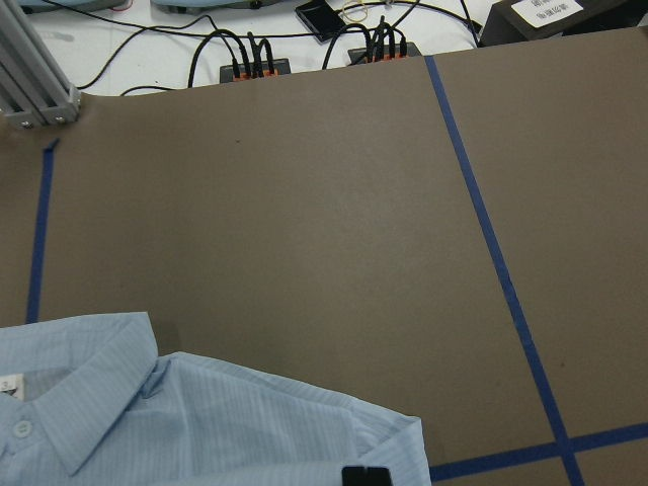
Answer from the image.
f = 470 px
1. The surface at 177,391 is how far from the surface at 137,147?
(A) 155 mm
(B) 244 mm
B
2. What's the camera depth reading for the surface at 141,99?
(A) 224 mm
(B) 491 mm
B
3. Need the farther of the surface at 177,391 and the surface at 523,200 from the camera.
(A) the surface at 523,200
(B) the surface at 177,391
A
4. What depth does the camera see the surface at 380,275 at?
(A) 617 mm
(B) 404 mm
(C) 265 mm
B
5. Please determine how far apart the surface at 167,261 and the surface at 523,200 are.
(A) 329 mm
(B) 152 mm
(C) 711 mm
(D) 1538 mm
A
